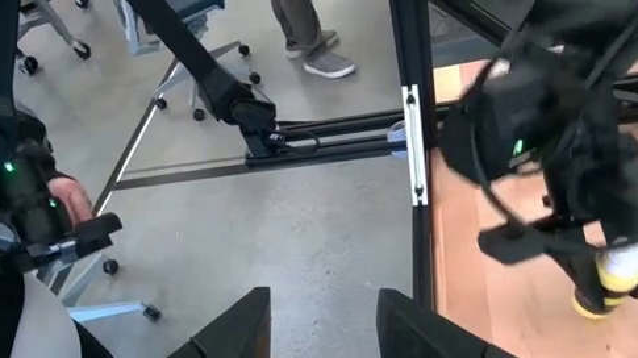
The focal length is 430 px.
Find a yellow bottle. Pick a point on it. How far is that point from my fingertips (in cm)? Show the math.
Where the fingertips would meet: at (330, 307), depth ≈ 10.9 cm
Yellow bottle: at (622, 263), depth ≈ 33.3 cm
Forward = object depth − fingertip depth = 33.3 − 10.9 = 22.4 cm
Right of the fingertips ≈ 25.2 cm
Down from the fingertips ≈ 0.5 cm
Straight-line distance = √(forward² + right² + down²) = √(22.4² + 25.2² + 0.5²) = 33.7 cm
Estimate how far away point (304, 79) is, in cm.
236.5
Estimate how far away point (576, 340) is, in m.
0.403
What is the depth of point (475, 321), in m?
0.446
